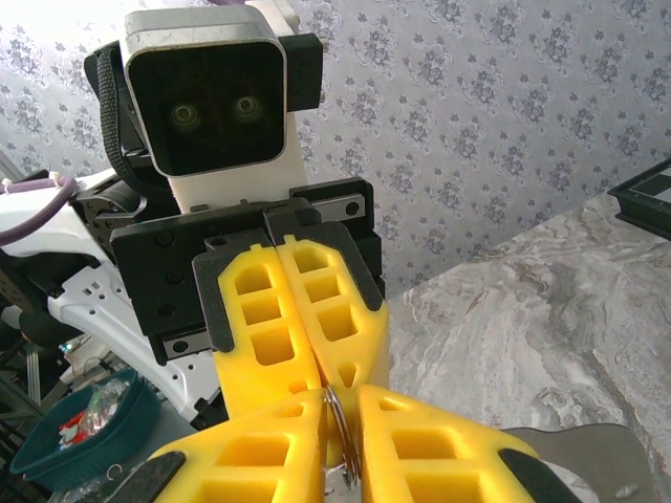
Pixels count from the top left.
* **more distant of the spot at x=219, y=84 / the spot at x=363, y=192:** the spot at x=363, y=192
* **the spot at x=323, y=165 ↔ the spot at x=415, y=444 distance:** 0.63 m
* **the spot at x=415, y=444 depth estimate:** 0.07 m
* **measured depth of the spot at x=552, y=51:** 0.61 m
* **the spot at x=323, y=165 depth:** 0.67 m
